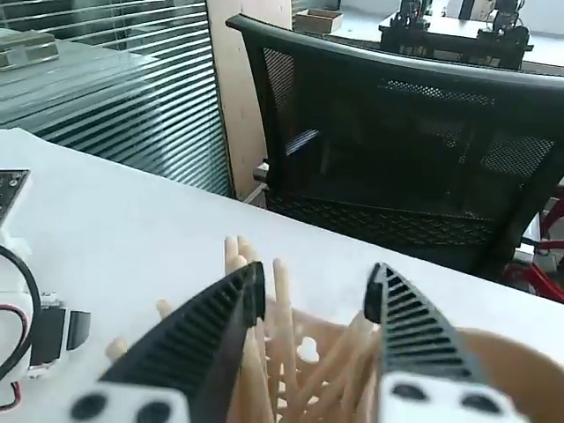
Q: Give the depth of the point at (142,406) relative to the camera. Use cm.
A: In camera coordinates, the point at (142,406) has a depth of 7.3 centimeters.
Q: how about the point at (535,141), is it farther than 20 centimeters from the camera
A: Yes
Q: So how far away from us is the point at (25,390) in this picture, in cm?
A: The point at (25,390) appears at a camera distance of 30.7 centimeters.
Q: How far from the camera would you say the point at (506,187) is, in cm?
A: The point at (506,187) sits 53.0 centimeters from the camera.
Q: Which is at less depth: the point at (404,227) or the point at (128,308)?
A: Between the point at (404,227) and the point at (128,308), the one that comes first in depth is the point at (128,308).
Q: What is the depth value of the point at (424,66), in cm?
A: The point at (424,66) appears at a camera distance of 41.5 centimeters.
